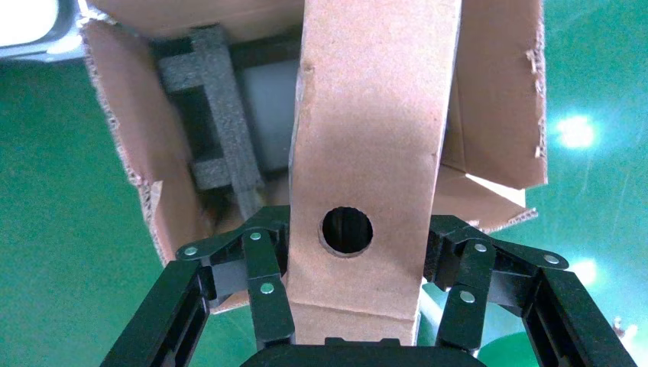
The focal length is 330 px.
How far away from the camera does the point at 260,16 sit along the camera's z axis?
1.347ft

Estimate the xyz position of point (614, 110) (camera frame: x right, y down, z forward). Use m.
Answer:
(0.494, -0.131, 0.565)

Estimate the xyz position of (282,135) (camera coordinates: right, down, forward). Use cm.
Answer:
(-6.9, -8.1, 52.8)

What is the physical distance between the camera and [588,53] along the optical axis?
53.4 cm

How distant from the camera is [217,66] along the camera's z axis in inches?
16.14

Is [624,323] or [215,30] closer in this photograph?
[215,30]

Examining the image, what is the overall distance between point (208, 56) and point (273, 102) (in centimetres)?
13.7

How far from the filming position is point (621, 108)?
0.565m

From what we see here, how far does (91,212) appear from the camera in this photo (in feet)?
1.736

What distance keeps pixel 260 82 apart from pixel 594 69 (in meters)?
0.544

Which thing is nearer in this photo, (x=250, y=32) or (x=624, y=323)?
(x=250, y=32)

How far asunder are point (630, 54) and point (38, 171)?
37.66 inches

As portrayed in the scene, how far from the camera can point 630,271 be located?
0.664 m

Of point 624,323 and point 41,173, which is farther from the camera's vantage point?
point 624,323

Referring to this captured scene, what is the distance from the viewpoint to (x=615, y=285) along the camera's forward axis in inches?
26.37

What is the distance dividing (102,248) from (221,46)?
0.392 m

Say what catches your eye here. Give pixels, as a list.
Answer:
- box (367, 138)

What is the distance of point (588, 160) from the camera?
1.926 ft
